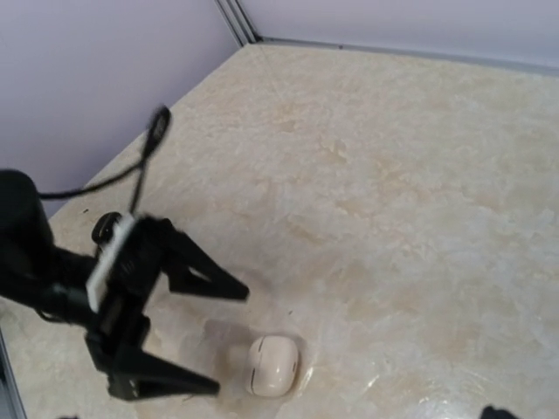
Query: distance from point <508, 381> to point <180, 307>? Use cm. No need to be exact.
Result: 34 centimetres
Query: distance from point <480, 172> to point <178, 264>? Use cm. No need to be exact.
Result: 31 centimetres
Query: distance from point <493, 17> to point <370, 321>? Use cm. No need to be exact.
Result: 42 centimetres
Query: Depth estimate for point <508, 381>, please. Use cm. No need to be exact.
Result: 29 centimetres
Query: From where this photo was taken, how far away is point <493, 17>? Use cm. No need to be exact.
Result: 52 centimetres
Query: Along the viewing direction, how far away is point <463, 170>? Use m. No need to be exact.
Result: 0.44 metres
